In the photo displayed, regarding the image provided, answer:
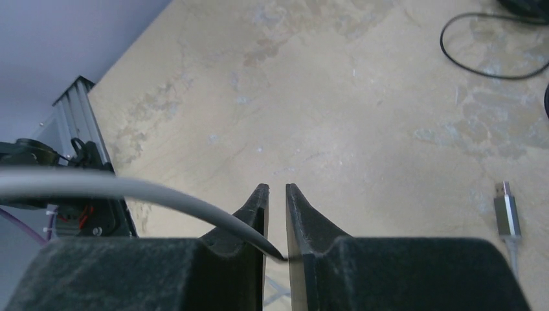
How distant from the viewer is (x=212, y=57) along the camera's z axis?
1.511 ft

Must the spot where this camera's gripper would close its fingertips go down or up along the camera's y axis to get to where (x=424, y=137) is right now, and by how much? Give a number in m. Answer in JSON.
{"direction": "up", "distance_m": 0.038}

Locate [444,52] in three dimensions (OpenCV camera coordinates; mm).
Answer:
(177, -116, 300)

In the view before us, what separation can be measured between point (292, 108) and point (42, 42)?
20.95 inches

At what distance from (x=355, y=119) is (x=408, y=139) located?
6.2cm

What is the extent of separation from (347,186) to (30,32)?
63.6 cm

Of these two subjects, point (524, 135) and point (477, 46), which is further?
point (477, 46)

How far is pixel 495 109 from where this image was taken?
26.7cm

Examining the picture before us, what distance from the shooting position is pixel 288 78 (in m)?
0.383

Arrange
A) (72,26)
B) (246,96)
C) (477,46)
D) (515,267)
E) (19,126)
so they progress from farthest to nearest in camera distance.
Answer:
(19,126), (72,26), (246,96), (477,46), (515,267)

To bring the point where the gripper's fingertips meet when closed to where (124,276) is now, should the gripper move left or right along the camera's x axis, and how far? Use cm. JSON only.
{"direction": "left", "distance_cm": 1.6}

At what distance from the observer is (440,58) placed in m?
0.304

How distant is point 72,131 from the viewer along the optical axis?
57.0 cm

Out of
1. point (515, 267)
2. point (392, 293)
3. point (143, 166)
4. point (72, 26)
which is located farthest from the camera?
point (72, 26)

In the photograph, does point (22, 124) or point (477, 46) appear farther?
point (22, 124)

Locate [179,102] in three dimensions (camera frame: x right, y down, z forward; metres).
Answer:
(-0.165, -0.096, 0.463)

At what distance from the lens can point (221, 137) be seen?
1.323ft

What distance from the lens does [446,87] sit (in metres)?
0.292

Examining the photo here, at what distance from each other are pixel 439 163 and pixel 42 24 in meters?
0.696

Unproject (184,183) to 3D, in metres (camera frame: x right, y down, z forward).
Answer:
(-0.139, 0.034, 0.407)

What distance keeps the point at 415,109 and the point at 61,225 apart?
578 millimetres

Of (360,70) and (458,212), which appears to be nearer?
(458,212)

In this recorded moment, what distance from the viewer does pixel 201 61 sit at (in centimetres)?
46.8

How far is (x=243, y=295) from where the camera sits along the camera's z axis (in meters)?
0.060

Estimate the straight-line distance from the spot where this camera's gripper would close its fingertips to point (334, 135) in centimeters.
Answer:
19.7

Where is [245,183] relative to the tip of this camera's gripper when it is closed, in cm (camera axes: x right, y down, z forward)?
(-4.3, 1.4, 21.4)

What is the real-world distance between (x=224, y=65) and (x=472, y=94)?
33.5cm
